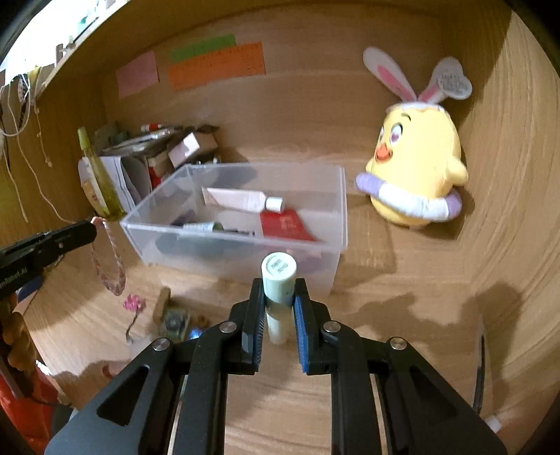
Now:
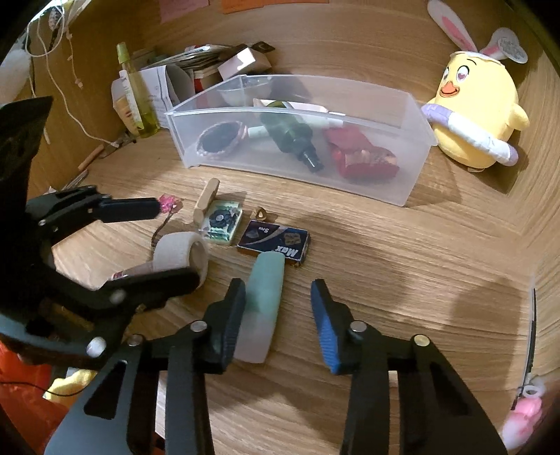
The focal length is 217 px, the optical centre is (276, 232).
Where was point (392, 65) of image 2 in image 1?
[331, 130]
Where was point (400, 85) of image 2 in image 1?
[340, 149]
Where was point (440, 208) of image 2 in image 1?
[370, 285]
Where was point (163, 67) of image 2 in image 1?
[118, 158]
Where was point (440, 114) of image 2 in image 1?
[371, 187]
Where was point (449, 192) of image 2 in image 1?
[383, 264]
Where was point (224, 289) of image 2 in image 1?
hidden
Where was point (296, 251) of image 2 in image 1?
hidden
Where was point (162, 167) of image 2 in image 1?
[127, 261]
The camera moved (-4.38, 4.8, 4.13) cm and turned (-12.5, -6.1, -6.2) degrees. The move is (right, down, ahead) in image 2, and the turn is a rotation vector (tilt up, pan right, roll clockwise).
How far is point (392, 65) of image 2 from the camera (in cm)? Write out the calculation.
Same point in image 1: (331, 130)
Lens distortion: too large to triangulate
Estimated depth ≈ 24.4 cm
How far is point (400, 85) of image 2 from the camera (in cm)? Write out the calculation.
Same point in image 1: (340, 149)
Lens distortion: too large to triangulate
Estimated depth ≈ 26.5 cm
